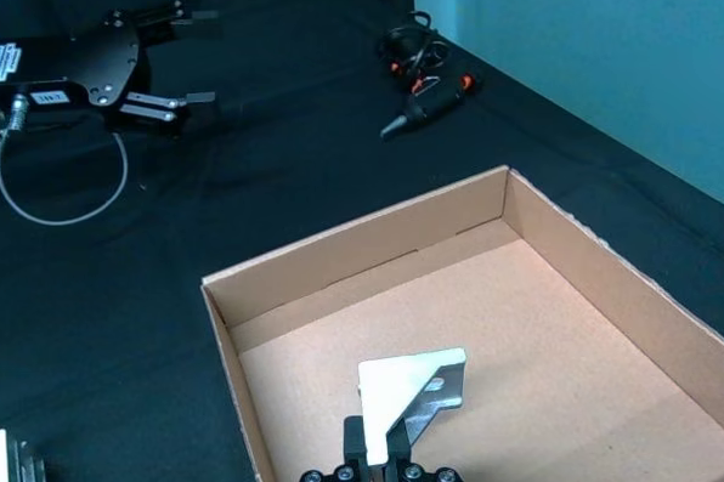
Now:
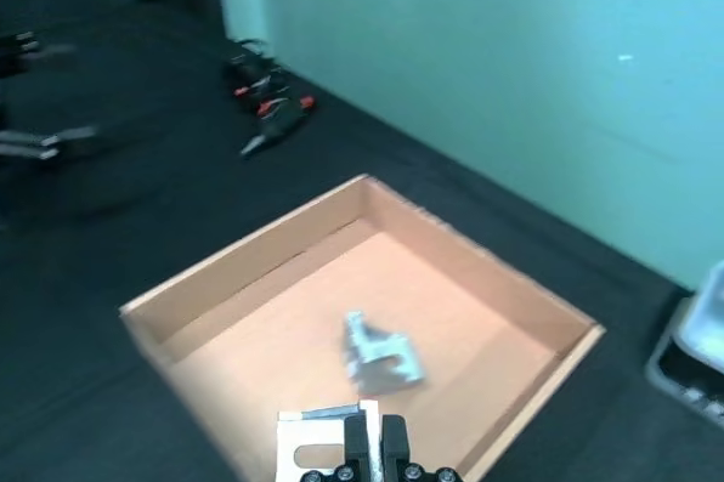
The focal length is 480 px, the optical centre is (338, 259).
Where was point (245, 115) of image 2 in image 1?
[399, 95]
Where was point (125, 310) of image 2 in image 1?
[203, 283]
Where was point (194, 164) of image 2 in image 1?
[330, 142]
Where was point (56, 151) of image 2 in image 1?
[176, 113]
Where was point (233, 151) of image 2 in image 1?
[377, 132]
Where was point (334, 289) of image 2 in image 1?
[444, 300]
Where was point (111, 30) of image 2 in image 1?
[290, 10]
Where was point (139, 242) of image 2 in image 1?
[253, 216]
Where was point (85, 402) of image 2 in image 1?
[157, 369]
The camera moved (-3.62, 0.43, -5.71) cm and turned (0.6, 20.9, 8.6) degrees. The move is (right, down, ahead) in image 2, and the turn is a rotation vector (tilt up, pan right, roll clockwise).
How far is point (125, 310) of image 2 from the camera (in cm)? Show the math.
In image 1: (203, 283)
Lens distortion: small
Without the rotation = (203, 283) rotated by (-0.6, -20.9, -8.6) degrees = (-11, 332)
Parallax in x = -11 - 125 = -136 px
Pixels from centre = -11 - 338 = -349 px
Depth = (focal length × move right - pixels from centre × move ahead) / parallax = (480 × (-3.62) - (-349) × (-5.71)) / (-136) = (-1737.6 - 1992.79) / (-136) = -3730.39 / (-136) = 27.4 cm
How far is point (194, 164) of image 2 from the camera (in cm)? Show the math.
In image 1: (330, 142)
Lens distortion: small
Without the rotation = (330, 142) rotated by (-0.6, -20.9, -8.6) degrees = (127, 154)
Parallax in x = 127 - 194 = -67 px
Pixels from centre = 127 - 338 = -211 px
Depth = (focal length × move right - pixels from centre × move ahead) / parallax = (480 × (-3.62) - (-211) × (-5.71)) / (-67) = (-1737.6 - 1204.81) / (-67) = -2942.41 / (-67) = 43.9 cm
